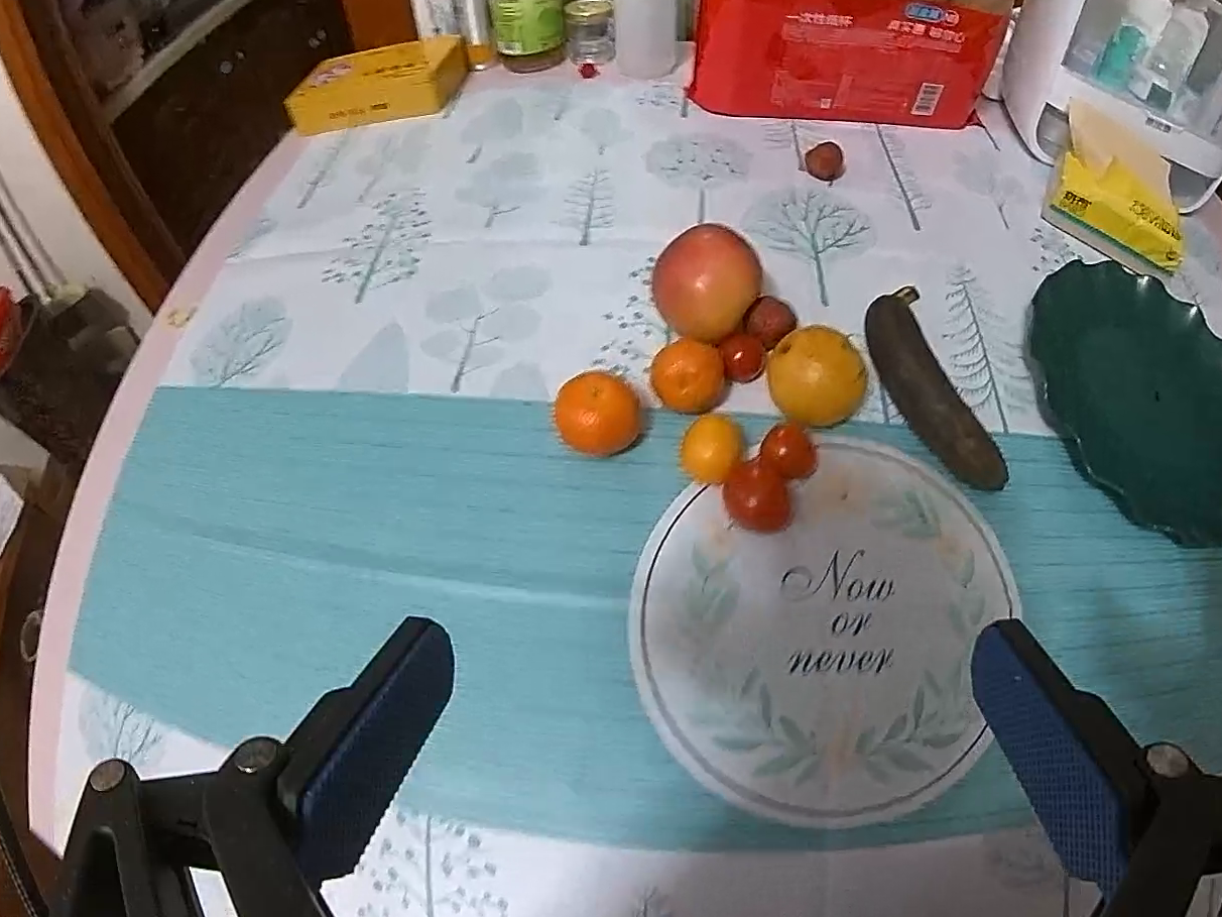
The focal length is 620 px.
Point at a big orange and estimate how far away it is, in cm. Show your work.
Location: (599, 409)
Endpoints: (553, 414), (640, 414)
Apparent span = 640 − 553 = 87 px
True span ≈ 4.5 cm
Distance = focal length × true span / apparent span = 620 × 4.5 / 87 = 32.1 cm
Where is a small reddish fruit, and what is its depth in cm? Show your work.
Location: (756, 495)
Endpoints: (744, 461), (766, 532)
Apparent span = √((766 − 744)² + (532 − 461)²) = 74 px
True span ≈ 3.7 cm
Distance = focal length × true span / apparent span = 620 × 3.7 / 74 = 31.0 cm
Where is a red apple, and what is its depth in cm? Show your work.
Location: (706, 276)
Endpoints: (674, 330), (735, 232)
Apparent span = √((735 − 674)² + (330 − 232)²) = 115 px
True span ≈ 6.6 cm
Distance = focal length × true span / apparent span = 620 × 6.6 / 115 = 35.6 cm
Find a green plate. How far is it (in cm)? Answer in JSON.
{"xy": [1153, 409], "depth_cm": 36.3}
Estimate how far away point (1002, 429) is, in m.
0.36
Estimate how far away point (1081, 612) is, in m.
0.30
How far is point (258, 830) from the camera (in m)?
0.05
